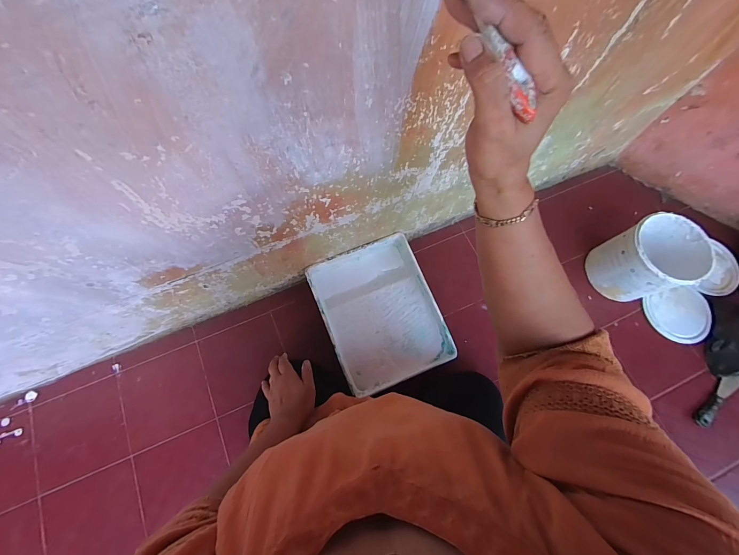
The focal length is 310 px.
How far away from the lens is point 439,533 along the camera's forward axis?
23.1 centimetres

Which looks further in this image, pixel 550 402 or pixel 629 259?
pixel 629 259

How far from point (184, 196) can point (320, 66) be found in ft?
0.812

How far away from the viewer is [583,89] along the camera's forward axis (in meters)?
0.578

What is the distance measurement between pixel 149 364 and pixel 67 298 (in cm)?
32.4

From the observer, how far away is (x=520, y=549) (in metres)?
0.201

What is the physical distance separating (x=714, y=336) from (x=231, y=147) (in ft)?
3.922

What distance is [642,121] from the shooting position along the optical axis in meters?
0.826

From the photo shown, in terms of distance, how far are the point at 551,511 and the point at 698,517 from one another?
0.252 ft

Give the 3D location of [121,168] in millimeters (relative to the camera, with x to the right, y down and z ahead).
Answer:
(-278, -122, 353)

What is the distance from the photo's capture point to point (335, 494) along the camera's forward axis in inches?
10.80

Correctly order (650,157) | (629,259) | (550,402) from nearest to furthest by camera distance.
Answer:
1. (550,402)
2. (629,259)
3. (650,157)

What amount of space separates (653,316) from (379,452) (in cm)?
93.3

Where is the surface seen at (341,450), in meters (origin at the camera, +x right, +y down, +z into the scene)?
(-0.030, 0.180, 0.328)

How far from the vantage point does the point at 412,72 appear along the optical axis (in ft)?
1.298

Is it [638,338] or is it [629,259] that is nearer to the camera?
[629,259]

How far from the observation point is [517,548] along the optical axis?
0.202 m

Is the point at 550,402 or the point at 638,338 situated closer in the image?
the point at 550,402

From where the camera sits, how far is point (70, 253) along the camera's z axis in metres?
0.432

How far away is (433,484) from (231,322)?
69.3cm

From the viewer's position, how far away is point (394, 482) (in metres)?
0.282

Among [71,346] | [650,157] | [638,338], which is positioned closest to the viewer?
[71,346]

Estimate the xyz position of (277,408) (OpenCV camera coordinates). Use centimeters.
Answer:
(-16.2, 23.1, 55.5)
